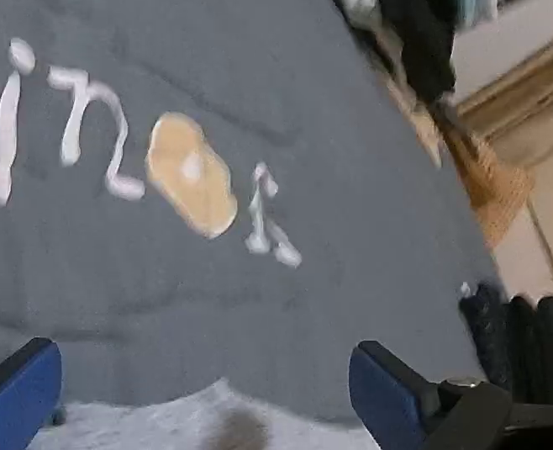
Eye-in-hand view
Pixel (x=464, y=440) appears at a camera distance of 8 centimetres.
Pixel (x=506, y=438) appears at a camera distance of 9 centimetres.
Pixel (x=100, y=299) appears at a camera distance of 18 centimetres.
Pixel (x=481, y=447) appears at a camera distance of 8 centimetres.
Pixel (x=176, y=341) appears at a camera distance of 20 centimetres.
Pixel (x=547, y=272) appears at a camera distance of 156 centimetres.
